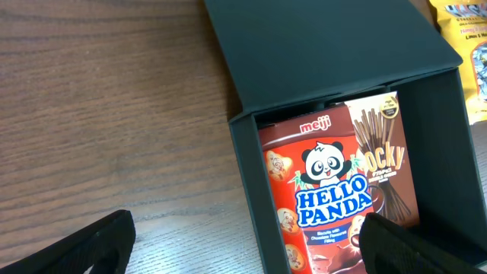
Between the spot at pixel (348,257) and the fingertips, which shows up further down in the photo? the spot at pixel (348,257)
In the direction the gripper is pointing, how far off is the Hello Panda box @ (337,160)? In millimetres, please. 83 mm
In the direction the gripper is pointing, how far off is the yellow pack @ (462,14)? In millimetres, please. 262 mm
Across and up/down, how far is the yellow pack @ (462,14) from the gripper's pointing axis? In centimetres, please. right: 26.2 cm, up: 7.5 cm
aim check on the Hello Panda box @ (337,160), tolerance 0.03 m nope
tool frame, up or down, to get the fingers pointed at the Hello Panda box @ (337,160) down
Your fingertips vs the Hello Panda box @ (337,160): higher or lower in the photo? lower
